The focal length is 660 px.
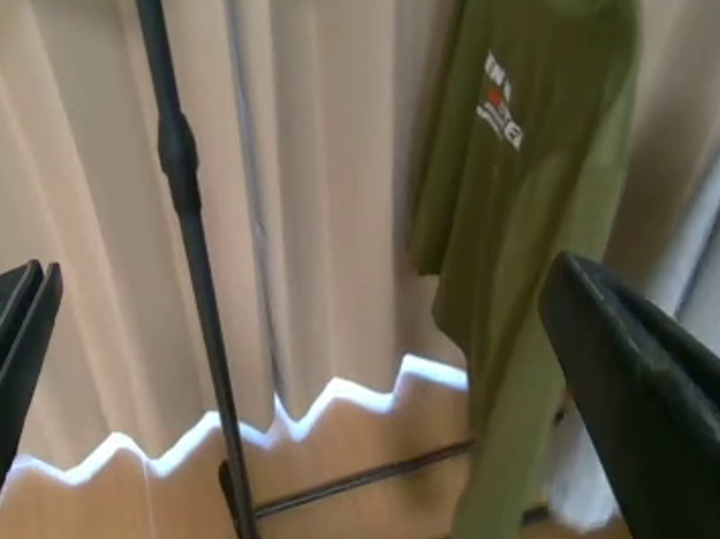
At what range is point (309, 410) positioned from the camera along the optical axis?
121.1 cm

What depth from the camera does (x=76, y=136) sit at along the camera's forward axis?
733 mm

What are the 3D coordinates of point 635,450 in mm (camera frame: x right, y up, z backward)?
(58, -39, -150)

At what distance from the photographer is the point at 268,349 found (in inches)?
42.70

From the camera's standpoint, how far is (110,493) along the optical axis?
3.842 feet

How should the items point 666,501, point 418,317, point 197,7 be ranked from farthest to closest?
point 418,317
point 197,7
point 666,501

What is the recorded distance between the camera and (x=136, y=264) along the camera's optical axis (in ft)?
2.906

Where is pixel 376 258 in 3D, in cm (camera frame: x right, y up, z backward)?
(2.0, 1.6, -98.3)

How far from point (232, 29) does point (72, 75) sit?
182 millimetres

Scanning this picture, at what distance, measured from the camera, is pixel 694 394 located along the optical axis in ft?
0.467

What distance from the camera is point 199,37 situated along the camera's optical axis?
71.3cm

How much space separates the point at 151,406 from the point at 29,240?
390mm

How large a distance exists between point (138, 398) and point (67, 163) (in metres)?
0.464

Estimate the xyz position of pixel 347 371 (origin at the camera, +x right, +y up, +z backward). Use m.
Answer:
(-0.024, -0.177, -1.149)

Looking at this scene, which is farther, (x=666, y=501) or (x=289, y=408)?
(x=289, y=408)

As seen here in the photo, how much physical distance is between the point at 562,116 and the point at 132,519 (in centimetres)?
101.6

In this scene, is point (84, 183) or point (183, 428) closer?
point (84, 183)

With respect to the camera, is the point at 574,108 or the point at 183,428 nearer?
the point at 574,108

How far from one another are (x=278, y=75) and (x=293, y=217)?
203mm

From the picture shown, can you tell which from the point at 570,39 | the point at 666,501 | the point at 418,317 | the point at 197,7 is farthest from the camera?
the point at 418,317

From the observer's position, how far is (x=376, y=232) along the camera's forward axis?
943mm

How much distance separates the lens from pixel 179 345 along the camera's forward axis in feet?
3.352

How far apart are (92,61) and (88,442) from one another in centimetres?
73.5
